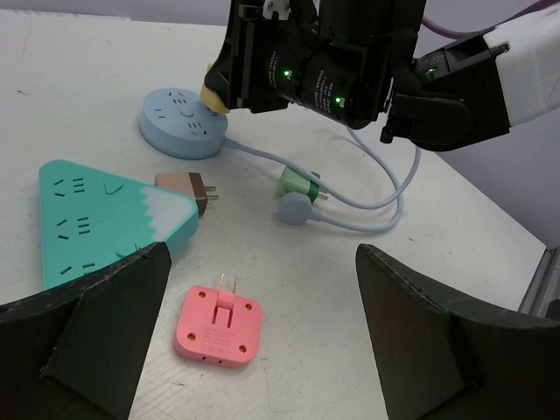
[request] Depth reading at pixel (325, 163)?
1: 19.6 inches
2: 38.6 inches
[reply] 1
[request] How far back is pixel (246, 238) relative to pixel (108, 309), as seen by the camera?
1: 10.0 inches
2: 5.5 inches
[reply] 1
[request] Which is further off, pixel (424, 105) or pixel (364, 290)?
1: pixel (364, 290)
2: pixel (424, 105)
[reply] 2
[request] Farther one, pixel (150, 387) or pixel (241, 315)?
1: pixel (241, 315)
2: pixel (150, 387)
[reply] 1
